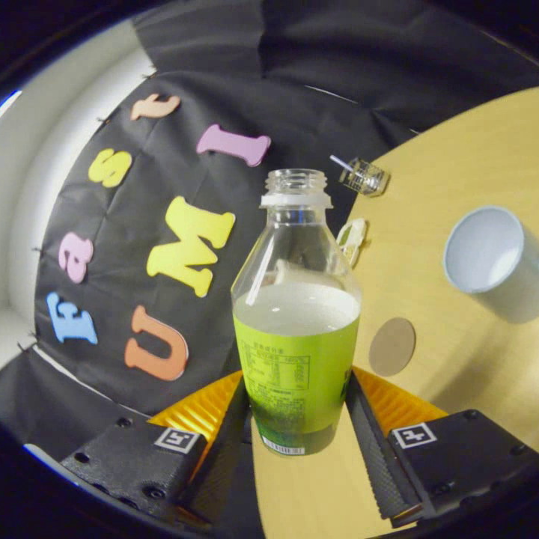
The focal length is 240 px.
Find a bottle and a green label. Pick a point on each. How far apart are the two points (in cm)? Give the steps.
Bottle: at (296, 296), depth ~ 9.5 cm
Green label: at (296, 367), depth ~ 9.5 cm
Difference in the image plane ~ 3.5 cm
Depth difference = 9.5 - 9.5 = 0.0 cm
Distance = sqrt(difference in the image plane**2 + depth difference**2) = sqrt(3.5**2 + 0.0**2) = 3.5 cm
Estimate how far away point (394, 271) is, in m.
0.434
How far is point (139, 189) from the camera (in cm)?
75.2
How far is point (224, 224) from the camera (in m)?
0.826
